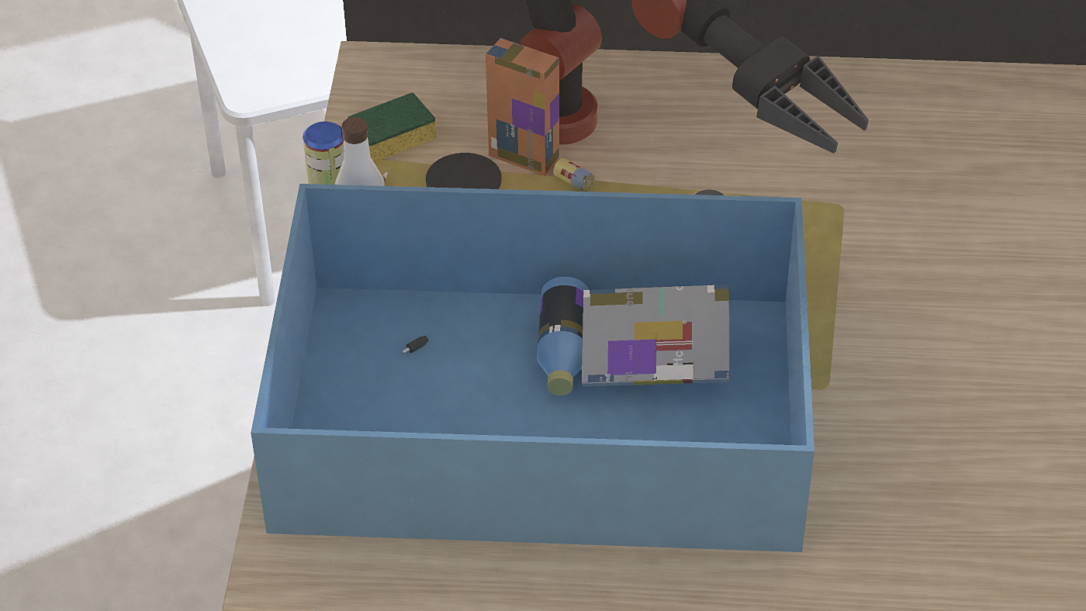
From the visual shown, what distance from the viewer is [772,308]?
2.671 metres

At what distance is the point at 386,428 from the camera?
2536 mm

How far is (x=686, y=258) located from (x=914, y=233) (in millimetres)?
333

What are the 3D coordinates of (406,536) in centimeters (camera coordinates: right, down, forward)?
(-15.3, 25.9, 242.1)

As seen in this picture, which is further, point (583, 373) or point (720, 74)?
point (720, 74)

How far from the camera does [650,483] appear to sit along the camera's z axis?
233.4 centimetres

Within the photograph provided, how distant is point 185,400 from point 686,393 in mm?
1489

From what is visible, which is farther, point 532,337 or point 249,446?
point 249,446

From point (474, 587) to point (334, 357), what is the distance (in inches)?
15.35

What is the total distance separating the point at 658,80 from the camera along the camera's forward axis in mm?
2995

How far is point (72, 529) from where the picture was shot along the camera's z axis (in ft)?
11.863

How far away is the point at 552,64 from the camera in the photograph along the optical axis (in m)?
2.745

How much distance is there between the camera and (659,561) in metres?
2.397

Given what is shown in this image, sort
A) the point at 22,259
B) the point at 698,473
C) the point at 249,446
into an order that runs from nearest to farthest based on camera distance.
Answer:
the point at 698,473 < the point at 249,446 < the point at 22,259

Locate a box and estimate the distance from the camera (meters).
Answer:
[523,106], 2.788 meters

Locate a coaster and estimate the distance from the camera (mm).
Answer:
(464, 172), 2854 mm

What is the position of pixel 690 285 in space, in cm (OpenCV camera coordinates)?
(18.2, -2.4, 266.8)

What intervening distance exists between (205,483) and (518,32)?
1.030m

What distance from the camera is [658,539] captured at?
7.876 feet
